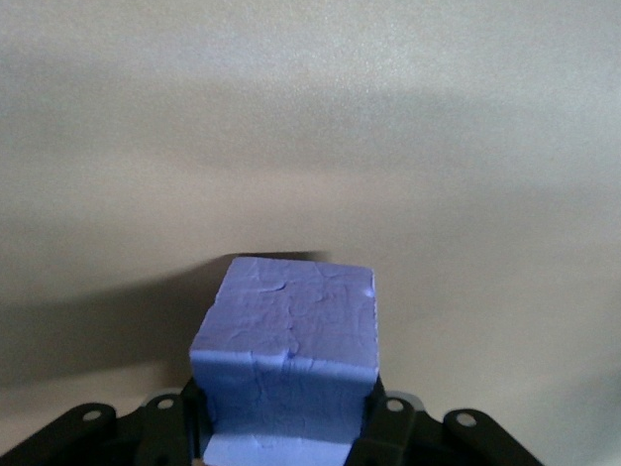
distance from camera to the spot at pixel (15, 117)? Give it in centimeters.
Looks like 13 centimeters.
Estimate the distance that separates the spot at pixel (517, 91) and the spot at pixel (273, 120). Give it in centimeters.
13 centimeters or so.
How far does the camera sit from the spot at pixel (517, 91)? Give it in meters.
Approximately 0.19 meters.
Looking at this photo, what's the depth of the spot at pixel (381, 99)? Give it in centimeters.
17 centimeters, roughly.
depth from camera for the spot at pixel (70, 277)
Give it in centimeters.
Close to 15 centimeters.
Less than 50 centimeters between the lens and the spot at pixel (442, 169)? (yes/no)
Yes.
